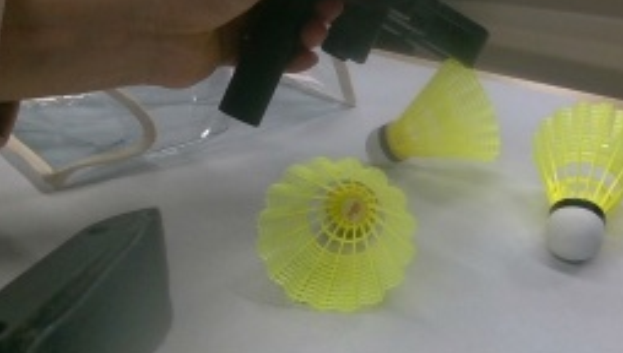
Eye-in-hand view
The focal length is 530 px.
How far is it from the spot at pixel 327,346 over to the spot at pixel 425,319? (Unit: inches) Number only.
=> 1.7
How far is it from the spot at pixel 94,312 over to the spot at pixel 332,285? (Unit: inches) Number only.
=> 6.6
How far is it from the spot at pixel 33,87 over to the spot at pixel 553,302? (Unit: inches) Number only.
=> 9.2
